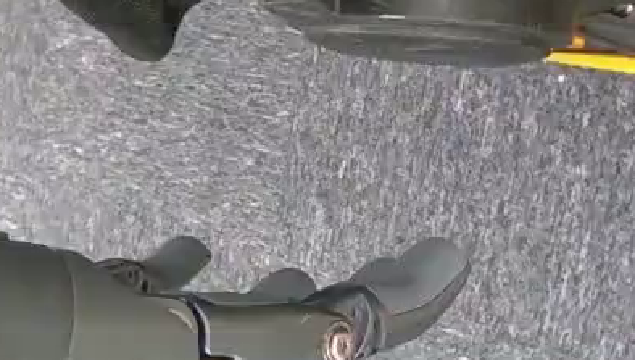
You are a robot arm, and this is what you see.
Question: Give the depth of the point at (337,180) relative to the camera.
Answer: 88.9 centimetres

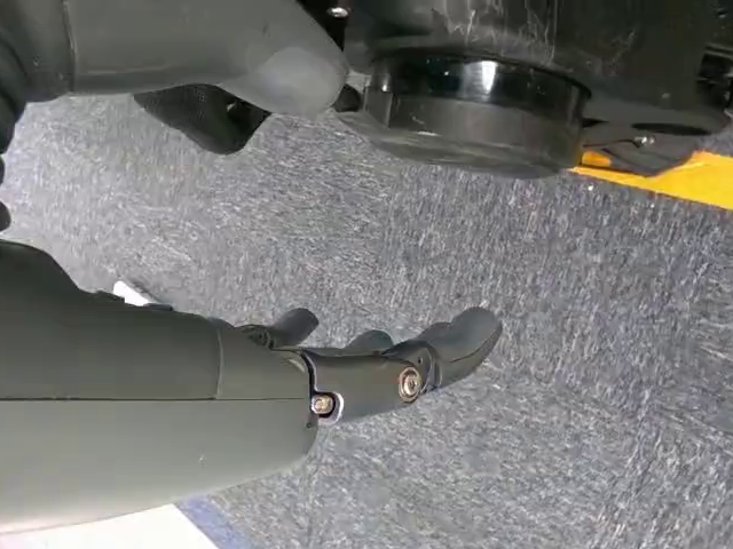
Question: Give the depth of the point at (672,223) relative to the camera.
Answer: 64.0 centimetres

